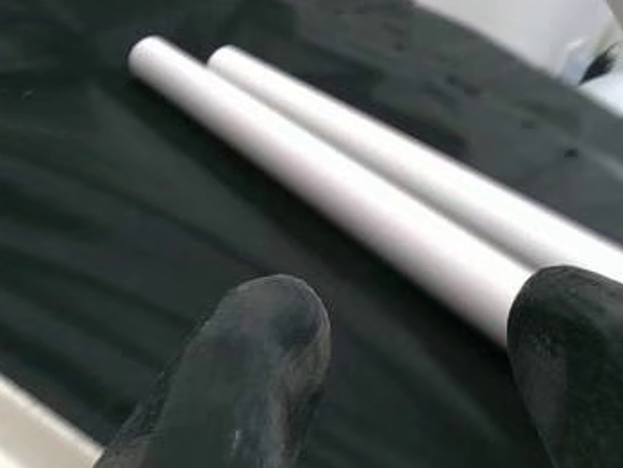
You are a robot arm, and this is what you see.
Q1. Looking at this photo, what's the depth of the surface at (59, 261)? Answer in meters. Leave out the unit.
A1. 0.303

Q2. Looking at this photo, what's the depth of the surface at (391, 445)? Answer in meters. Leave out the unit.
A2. 0.259

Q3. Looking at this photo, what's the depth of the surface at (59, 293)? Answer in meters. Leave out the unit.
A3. 0.288

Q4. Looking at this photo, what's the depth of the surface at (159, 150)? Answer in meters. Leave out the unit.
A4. 0.384

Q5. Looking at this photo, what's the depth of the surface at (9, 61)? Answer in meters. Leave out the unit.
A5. 0.417

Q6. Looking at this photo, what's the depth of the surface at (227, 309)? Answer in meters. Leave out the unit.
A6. 0.087

